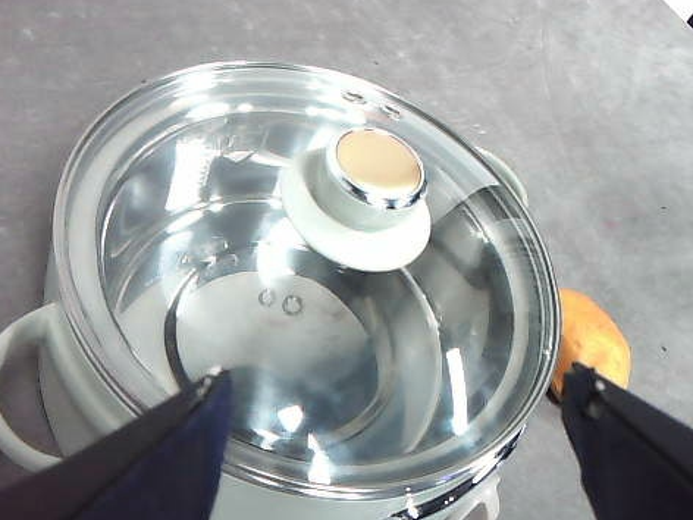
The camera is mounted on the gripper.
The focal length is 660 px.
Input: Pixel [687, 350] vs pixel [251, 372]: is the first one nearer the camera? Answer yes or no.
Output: No.
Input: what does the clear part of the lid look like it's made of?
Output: it looks like it's made of clear glass.
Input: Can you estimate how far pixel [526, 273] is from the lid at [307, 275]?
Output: 14.3 centimeters.
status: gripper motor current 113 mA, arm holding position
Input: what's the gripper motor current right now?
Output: 113 mA
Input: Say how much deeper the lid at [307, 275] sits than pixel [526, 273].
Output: 6.9 centimeters.
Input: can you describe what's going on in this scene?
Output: a pale pot with a see-through lid sits on a grey surface, and its shiny inside shows through. a rounded orange object is partly hidden behind its right side. dark gripper fingers poke in from the bottom corners.
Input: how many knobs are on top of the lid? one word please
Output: one
